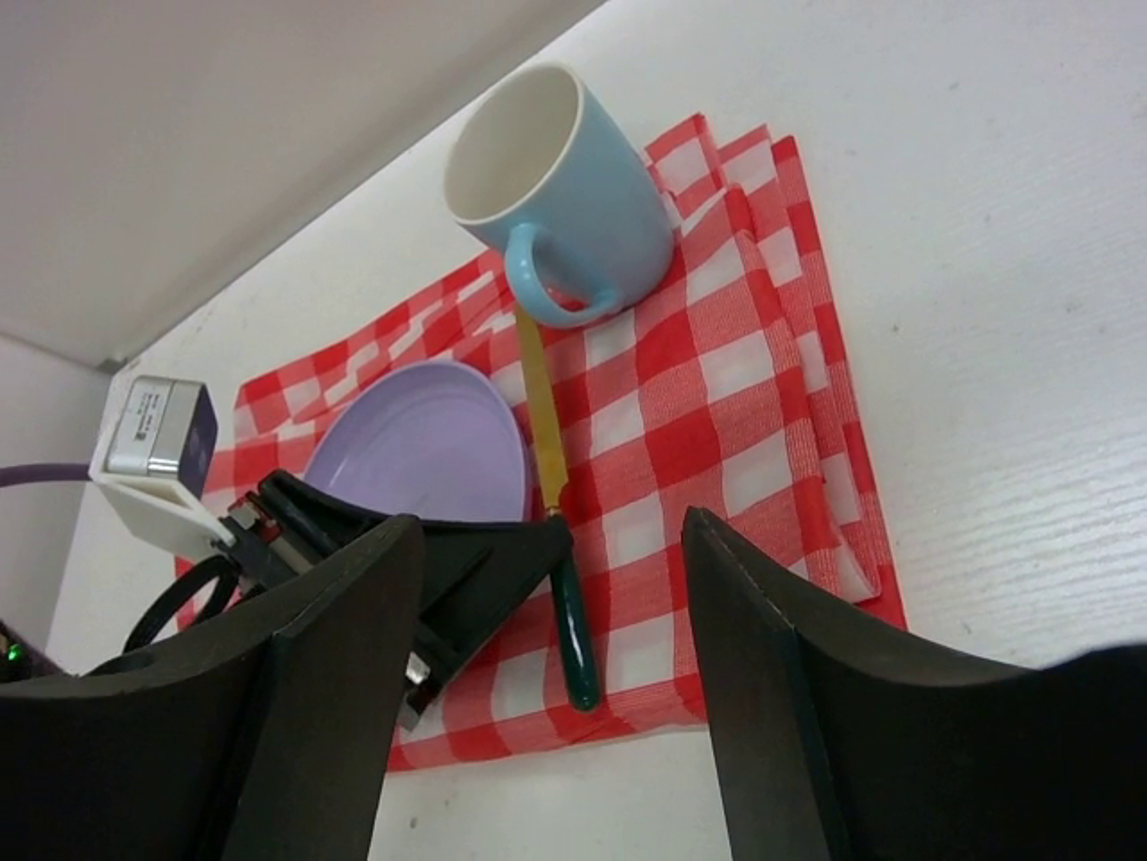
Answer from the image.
Q: Along the viewing direction, how far away is the gold knife in cm? No need to be exact.
A: Approximately 29 centimeters.
Q: Give me the width of the light blue ceramic mug, please. Answer in cm. No need to be exact.
A: Approximately 7 centimeters.
Q: What's the depth to the lilac plate in cm? No need to be exact.
A: Approximately 42 centimeters.
Q: please estimate depth for the cloth
Answer in cm. No need to be exact.
A: Approximately 31 centimeters.
Q: length the light blue ceramic mug please
Answer in cm. No need to be exact.
A: Approximately 12 centimeters.
Q: What depth would a depth sensor at the camera report for the light blue ceramic mug in cm? No need to be exact.
A: Approximately 28 centimeters.
